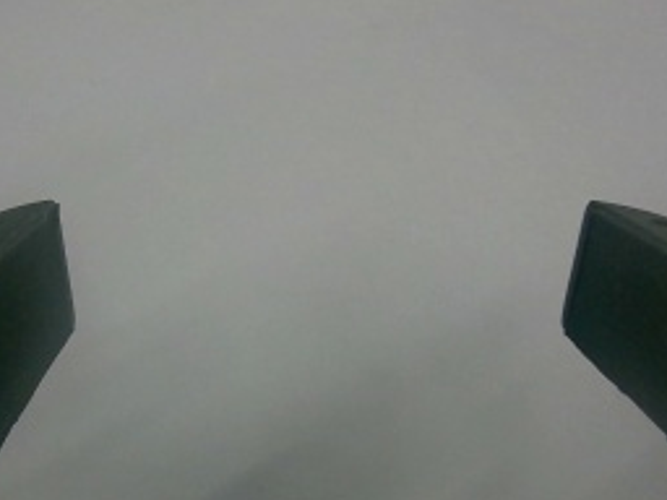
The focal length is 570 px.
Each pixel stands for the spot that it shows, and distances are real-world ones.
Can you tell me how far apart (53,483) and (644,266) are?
0.408 ft

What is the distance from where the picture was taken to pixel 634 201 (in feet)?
0.645

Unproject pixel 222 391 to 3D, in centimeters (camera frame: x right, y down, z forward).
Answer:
(-2.8, 3.6, 14.0)

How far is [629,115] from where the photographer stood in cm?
22.9

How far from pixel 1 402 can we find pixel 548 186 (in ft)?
0.586

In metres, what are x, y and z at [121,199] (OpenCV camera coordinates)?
(-0.072, -0.017, 0.185)

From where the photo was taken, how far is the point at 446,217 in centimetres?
18.7

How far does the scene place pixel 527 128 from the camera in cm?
22.1

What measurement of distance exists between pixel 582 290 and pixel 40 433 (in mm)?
122

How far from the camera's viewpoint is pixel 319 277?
167 millimetres

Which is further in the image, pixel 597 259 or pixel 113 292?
pixel 113 292

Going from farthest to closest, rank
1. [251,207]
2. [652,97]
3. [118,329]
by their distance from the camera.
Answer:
[652,97], [251,207], [118,329]

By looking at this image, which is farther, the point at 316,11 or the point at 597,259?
the point at 316,11

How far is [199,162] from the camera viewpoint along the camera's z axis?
19.9cm

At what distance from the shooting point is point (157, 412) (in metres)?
0.135

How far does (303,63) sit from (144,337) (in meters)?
0.149

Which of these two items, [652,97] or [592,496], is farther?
[652,97]

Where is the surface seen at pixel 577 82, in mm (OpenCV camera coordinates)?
(101, -70, 244)

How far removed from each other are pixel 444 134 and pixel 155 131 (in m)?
0.110

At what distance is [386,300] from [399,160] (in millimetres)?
63

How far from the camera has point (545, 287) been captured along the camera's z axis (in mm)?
169

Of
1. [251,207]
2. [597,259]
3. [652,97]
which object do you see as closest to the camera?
[597,259]

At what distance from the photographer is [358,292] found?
0.537 ft
